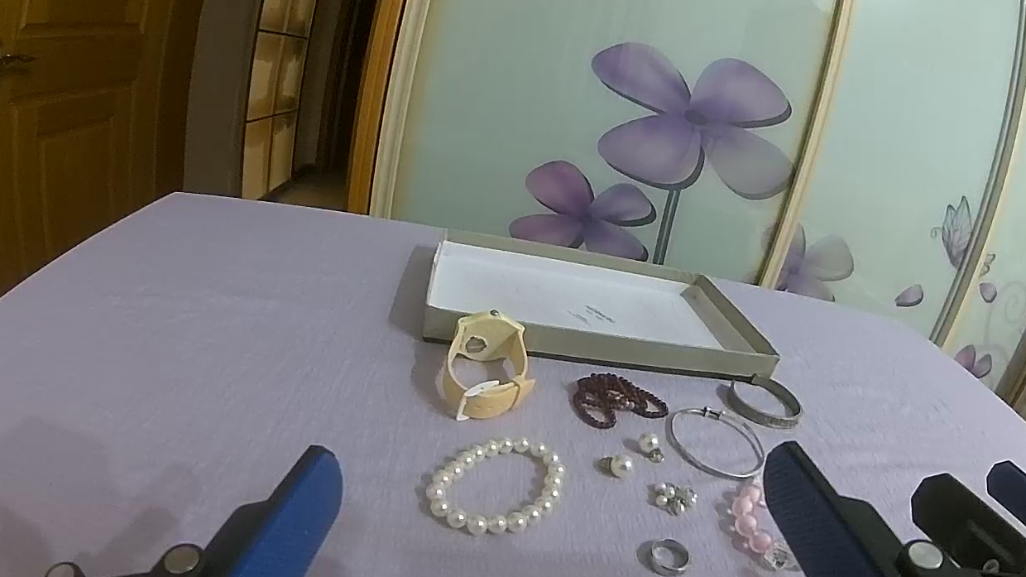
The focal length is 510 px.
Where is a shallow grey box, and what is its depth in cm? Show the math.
Pixel: (596, 309)
Opposite edges: (428, 282), (756, 330)
Size in pixels = √((756 − 428)² + (330 − 282)²) = 331 px
Real size ≈ 30.7 cm
Depth = focal length × real size ÷ size in pixels = 510 × 30.7 ÷ 331 = 47.3 cm
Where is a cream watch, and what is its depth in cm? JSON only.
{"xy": [486, 334], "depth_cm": 33.7}
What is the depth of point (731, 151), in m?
0.933
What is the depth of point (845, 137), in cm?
96.2
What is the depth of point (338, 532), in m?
0.191
